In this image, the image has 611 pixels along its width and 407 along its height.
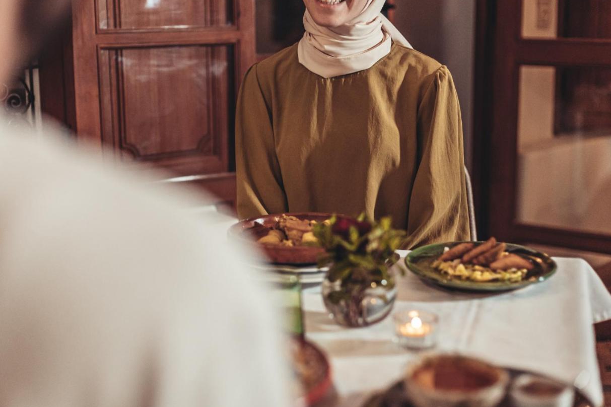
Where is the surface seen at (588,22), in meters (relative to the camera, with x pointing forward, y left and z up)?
(3.16, -1.14, 0.73)

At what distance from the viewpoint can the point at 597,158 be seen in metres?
3.31

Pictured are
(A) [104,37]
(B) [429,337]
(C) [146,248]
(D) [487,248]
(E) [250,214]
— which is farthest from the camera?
(A) [104,37]

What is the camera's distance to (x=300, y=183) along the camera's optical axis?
1.86 m

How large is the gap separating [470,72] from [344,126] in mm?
1910

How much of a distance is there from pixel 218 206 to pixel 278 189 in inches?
42.0

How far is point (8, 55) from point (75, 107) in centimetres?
228

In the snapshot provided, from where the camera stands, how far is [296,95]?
1.91 m

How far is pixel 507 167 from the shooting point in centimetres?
347

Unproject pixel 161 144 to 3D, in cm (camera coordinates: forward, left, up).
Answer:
(278, 51, 21)

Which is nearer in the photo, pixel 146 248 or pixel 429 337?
pixel 146 248

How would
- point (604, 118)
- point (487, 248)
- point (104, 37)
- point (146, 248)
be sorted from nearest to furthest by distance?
point (146, 248), point (487, 248), point (104, 37), point (604, 118)

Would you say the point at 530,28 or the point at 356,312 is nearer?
the point at 356,312

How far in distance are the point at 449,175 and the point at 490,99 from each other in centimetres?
180

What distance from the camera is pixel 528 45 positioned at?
10.8ft

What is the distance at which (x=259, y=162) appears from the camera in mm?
1892

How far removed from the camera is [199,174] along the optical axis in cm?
288

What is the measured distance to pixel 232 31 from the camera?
286 centimetres

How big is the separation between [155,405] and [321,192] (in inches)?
62.6

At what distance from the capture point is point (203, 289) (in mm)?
295

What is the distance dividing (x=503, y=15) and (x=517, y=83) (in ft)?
0.97

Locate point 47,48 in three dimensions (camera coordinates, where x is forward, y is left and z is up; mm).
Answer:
(318, 105, 63)

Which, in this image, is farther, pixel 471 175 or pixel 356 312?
pixel 471 175
